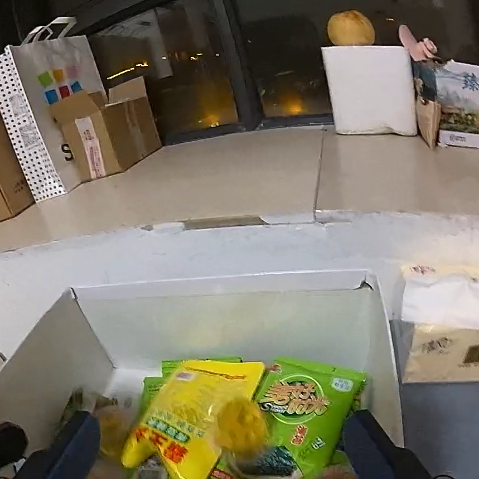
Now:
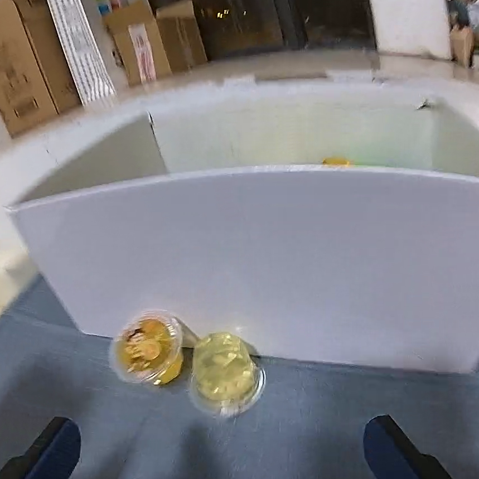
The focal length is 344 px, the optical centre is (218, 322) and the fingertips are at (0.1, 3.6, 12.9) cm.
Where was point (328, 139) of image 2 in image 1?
[253, 324]
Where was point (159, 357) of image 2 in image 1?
out of view
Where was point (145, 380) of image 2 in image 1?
out of view
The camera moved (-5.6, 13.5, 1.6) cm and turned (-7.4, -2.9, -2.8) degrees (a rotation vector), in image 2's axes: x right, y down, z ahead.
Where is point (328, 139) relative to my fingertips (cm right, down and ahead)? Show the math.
Match in image 1: (253, 324)
Lens distortion: too large to triangulate
Depth by eye ≈ 27.3 cm
Right of the camera ≈ 10.1 cm
Down from the camera ≈ -16.8 cm
From the fingertips = (right, down, depth) − fingertips = (10.1, -16.8, 27.3) − (0.1, 3.6, 12.9) = (10.0, -20.4, 14.4) cm
Is that point where the fingertips would close? no
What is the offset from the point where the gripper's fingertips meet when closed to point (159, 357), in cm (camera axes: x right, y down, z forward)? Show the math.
Match in image 1: out of view, so can't triangulate
Depth by eye ≈ 19.2 cm
Right of the camera = (x − centre x) × depth / focal length = (159 − 218) × 19.2 / 344 = -3.3 cm
Down from the camera = (y − centre y) × depth / focal length = (357 − 322) × 19.2 / 344 = 2.0 cm
From the fingertips = (right, down, depth) − fingertips = (-3.3, 2.0, 19.2) − (0.1, 3.6, 12.9) = (-3.4, -1.6, 6.3) cm
Is that point where the fingertips would close? no
